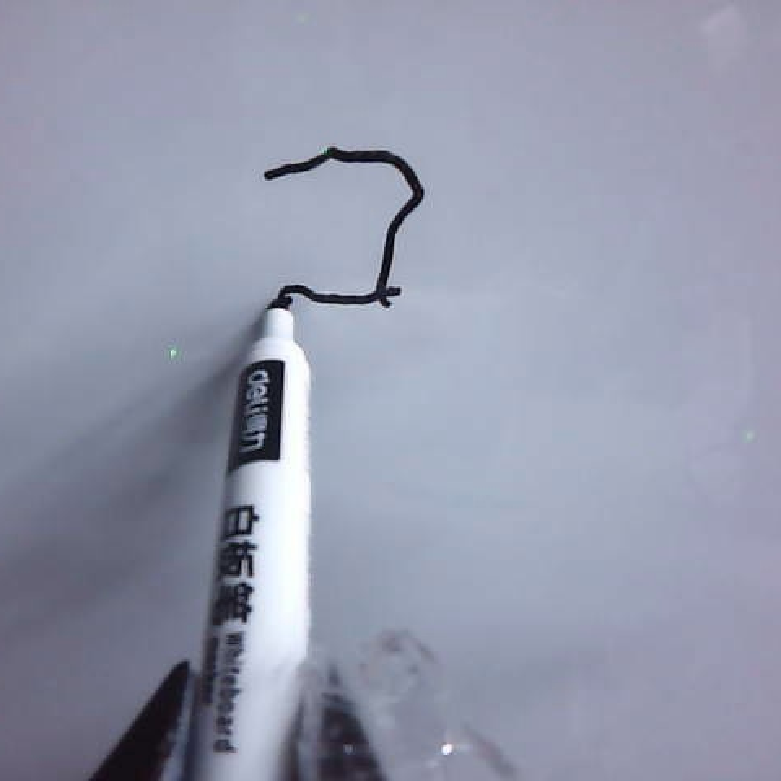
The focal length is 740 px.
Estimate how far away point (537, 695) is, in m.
0.181
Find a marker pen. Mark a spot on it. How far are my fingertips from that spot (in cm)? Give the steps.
Where the fingertips would meet: at (257, 676), depth ≈ 9.6 cm
Marker pen: at (253, 537), depth ≈ 10.6 cm
Ahead = object depth - fingertip depth = 10.6 - 9.6 = 1.0 cm
Right of the fingertips ≈ -0.2 cm
Down from the fingertips ≈ -1.6 cm
Total distance = sqrt(ahead^2 + right^2 + down^2) = sqrt(1.0^2 + (-0.2)^2 + (-1.6)^2) = 1.9 cm
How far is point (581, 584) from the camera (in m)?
0.170
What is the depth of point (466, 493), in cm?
16.8
